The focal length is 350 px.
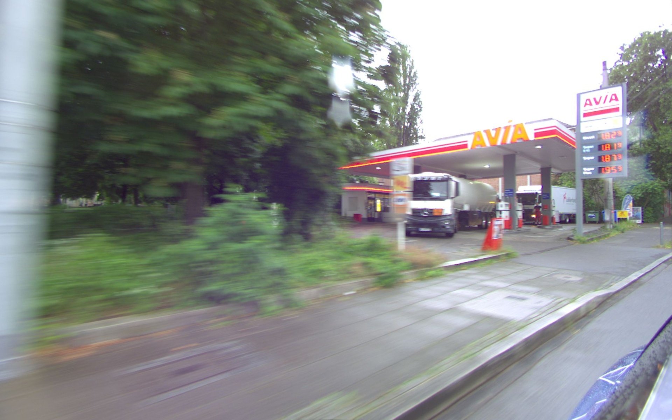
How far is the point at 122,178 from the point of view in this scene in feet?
19.1

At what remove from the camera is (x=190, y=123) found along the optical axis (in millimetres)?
5959

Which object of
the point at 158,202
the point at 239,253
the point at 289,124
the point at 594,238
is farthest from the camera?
the point at 594,238

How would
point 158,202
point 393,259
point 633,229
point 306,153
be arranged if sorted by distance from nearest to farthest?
point 393,259 < point 306,153 < point 158,202 < point 633,229

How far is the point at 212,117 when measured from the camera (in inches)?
204

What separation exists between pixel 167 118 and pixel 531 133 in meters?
17.6

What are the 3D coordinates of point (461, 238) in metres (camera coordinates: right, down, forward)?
(5.85, 1.41, 15.59)

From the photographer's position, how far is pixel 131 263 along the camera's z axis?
476cm

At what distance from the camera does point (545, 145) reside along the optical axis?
20.0 metres

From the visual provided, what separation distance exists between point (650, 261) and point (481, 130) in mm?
11461

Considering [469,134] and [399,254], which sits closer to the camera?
[399,254]

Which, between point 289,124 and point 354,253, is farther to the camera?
point 354,253

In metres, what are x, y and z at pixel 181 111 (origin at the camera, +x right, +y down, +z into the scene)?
(-2.30, -1.39, 5.31)

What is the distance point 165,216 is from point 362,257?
7.66m

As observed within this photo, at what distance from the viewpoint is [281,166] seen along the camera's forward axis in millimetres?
9481

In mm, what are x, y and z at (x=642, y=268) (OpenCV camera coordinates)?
(7502, 1447, 8394)

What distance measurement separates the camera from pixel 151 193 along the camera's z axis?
576cm

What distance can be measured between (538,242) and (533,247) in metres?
2.26

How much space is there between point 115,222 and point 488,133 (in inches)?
708

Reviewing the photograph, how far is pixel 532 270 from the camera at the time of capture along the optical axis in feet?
25.5

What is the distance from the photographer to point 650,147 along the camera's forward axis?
3476cm

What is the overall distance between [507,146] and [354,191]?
46.7 ft

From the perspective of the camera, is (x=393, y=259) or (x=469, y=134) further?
(x=469, y=134)
